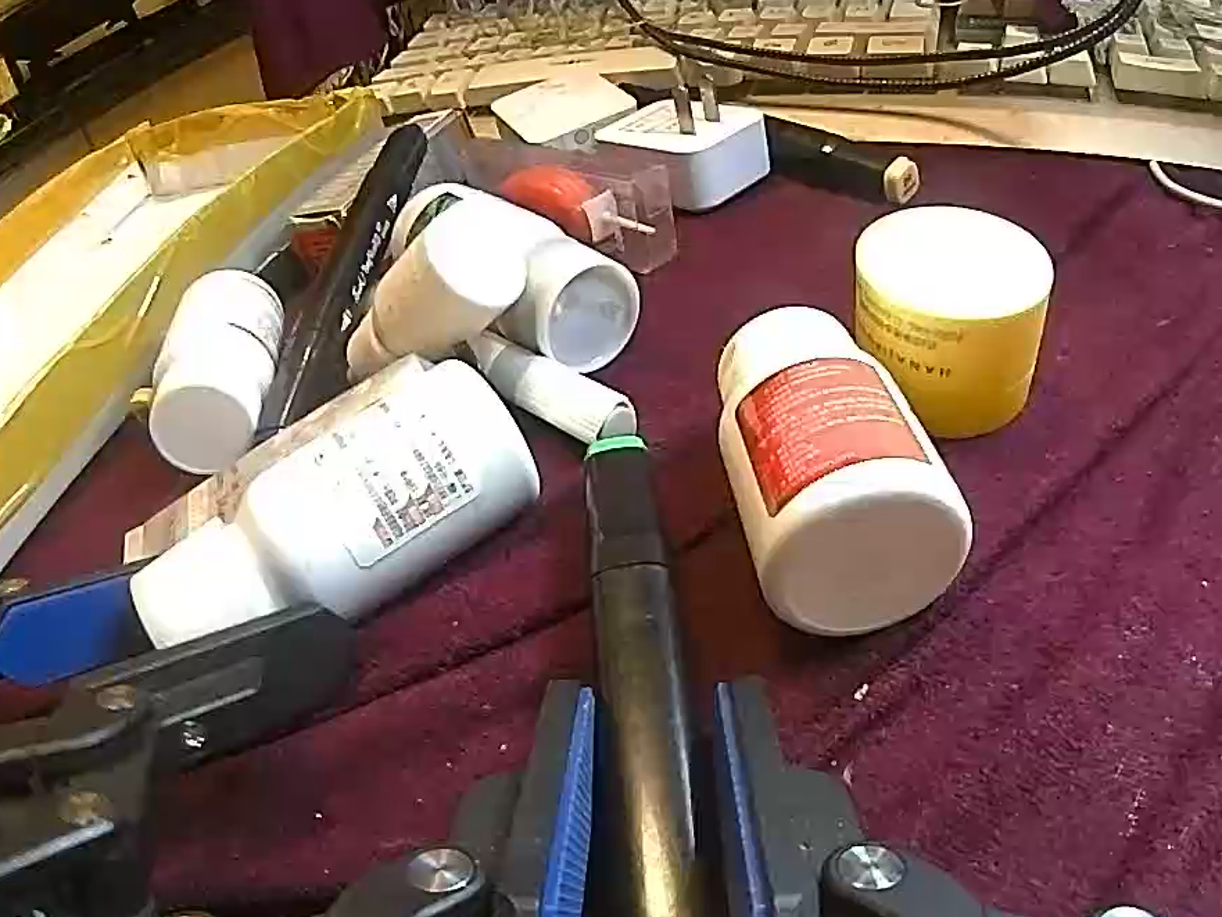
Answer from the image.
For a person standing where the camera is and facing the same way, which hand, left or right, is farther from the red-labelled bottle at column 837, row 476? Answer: Left.
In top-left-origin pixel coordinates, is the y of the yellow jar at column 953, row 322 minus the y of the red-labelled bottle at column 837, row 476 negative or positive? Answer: Negative.
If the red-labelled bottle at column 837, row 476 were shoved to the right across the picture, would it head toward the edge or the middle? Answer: The edge.
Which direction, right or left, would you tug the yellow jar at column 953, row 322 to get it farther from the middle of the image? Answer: Right.
